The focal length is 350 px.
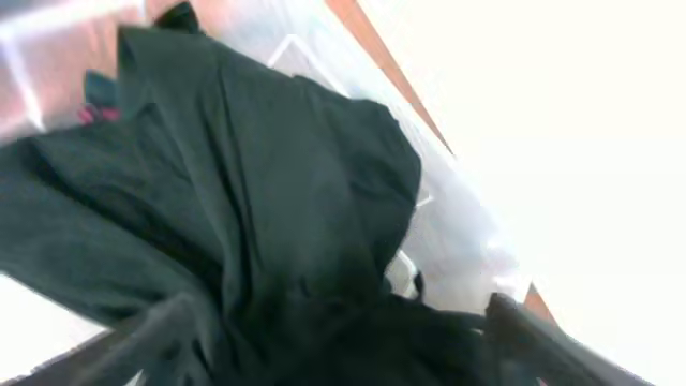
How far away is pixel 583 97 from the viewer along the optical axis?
0.342 m

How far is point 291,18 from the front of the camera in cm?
43.1

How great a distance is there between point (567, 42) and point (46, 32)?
472mm

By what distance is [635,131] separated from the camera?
324 mm

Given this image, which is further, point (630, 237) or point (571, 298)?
point (571, 298)

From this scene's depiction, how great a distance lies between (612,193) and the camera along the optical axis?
35.6 cm

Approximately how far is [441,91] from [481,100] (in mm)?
57

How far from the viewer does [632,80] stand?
30.9 centimetres

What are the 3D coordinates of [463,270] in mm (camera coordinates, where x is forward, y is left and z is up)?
(450, -161, -103)

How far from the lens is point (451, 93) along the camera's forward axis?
0.447 meters

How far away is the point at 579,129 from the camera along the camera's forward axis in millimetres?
355

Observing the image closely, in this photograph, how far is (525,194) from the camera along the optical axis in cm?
42.6

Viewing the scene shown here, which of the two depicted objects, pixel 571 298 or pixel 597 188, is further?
pixel 571 298

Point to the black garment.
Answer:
[268,193]

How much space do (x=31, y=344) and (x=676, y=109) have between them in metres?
0.528

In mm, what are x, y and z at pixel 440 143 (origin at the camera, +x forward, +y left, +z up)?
(498, -143, 69)

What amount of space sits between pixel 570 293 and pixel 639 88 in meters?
0.261

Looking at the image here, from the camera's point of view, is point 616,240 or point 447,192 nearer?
point 616,240
